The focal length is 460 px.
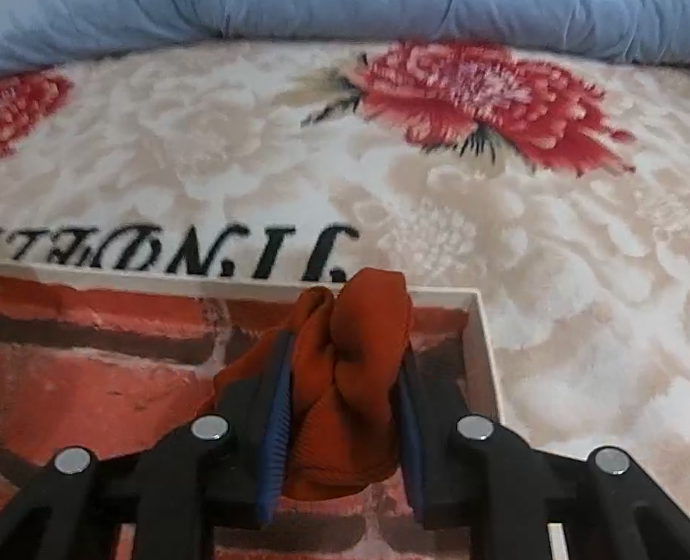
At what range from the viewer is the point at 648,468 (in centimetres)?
15.5

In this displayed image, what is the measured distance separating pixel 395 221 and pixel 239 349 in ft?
0.39

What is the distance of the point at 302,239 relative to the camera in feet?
0.87

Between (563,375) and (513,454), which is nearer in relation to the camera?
(513,454)

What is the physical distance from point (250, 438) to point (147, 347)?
157mm

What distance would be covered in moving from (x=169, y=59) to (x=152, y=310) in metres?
0.39

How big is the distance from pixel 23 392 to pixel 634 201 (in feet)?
1.30

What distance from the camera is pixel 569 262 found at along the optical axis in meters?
0.23

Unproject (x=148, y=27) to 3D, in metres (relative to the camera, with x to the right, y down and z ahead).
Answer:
(-0.245, -0.304, 0.465)

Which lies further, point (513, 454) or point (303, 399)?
point (303, 399)

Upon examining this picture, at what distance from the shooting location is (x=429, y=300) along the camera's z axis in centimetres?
20.1

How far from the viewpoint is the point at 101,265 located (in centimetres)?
24.7

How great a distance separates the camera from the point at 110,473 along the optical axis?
6.8 centimetres

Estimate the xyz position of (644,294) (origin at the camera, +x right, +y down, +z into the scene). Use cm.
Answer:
(16.7, 1.3, 21.9)

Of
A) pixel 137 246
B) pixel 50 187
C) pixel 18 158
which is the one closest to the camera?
pixel 137 246

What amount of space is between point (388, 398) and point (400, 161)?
230 millimetres

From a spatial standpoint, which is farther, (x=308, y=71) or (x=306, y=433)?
(x=308, y=71)

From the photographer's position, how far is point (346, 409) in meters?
0.10

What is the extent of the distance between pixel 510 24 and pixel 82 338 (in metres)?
0.51

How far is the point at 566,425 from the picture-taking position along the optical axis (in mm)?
177

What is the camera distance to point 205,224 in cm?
27.2

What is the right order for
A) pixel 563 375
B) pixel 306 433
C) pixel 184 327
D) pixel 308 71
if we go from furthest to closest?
pixel 308 71 > pixel 184 327 > pixel 563 375 > pixel 306 433

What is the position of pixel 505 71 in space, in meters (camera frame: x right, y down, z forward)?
(0.171, -0.214, 0.424)
